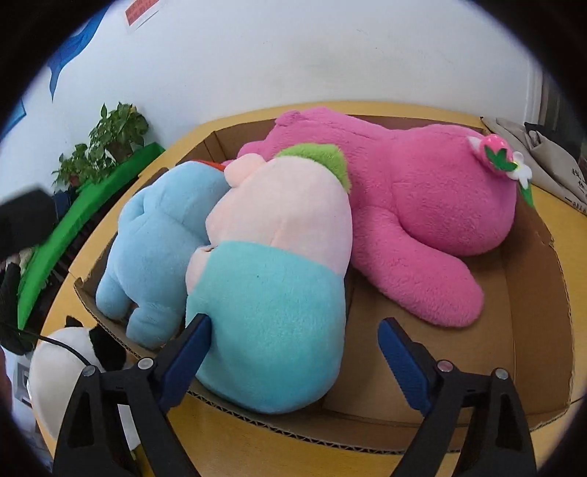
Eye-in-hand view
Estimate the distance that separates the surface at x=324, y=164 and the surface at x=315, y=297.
3.6 in
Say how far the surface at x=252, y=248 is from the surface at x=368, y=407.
5.8 in
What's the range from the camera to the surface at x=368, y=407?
5.5 in
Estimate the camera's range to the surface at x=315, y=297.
4.4 in
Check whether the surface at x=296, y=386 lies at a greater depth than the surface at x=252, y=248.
no
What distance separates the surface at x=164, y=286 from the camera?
6.4 in
